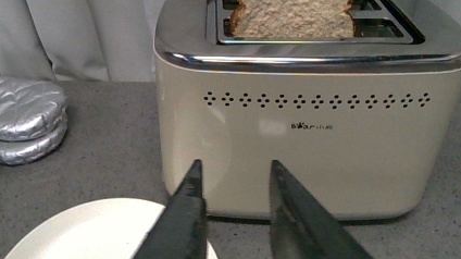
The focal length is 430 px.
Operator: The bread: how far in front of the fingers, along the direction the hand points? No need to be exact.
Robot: about 25cm
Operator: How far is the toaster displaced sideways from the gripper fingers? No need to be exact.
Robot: right by 8cm
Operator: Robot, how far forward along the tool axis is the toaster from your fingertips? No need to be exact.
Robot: about 19cm
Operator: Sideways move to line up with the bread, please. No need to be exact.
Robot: right by 7cm
